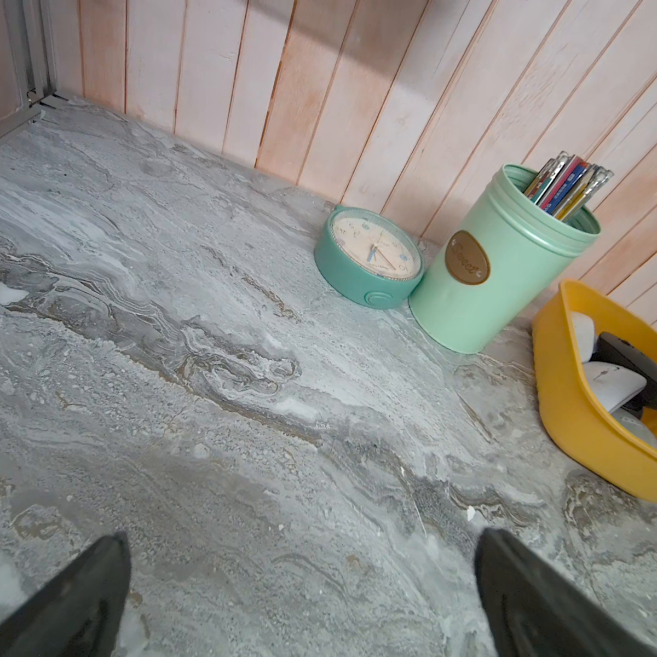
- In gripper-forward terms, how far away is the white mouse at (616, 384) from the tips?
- 24.4 centimeters
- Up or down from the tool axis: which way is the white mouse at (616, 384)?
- down
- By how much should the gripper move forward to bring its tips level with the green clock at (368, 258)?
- 32.5 centimeters
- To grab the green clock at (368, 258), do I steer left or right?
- right
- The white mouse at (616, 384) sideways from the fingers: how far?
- right by 31.3 centimeters
